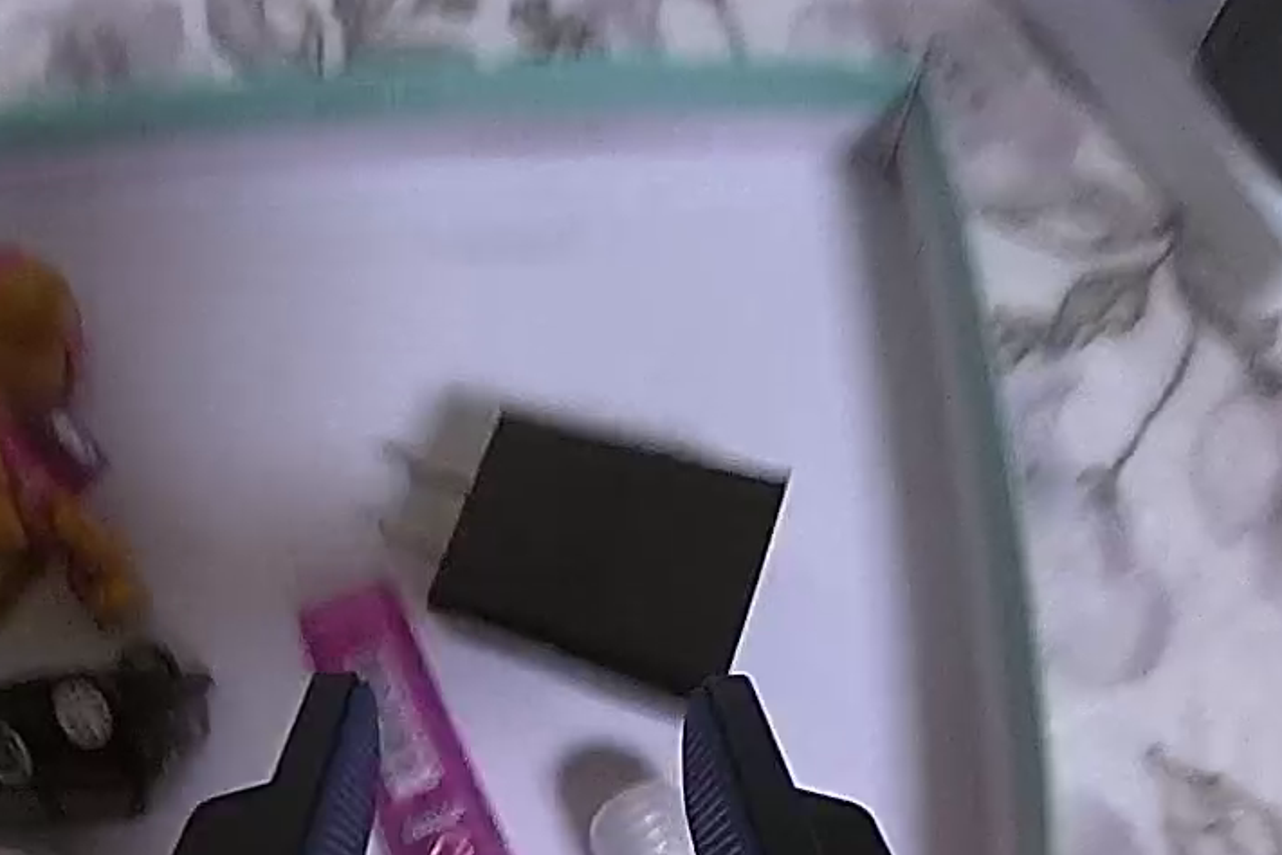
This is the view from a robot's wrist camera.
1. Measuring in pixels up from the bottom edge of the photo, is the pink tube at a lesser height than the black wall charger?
yes
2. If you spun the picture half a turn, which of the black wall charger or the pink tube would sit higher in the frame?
the pink tube
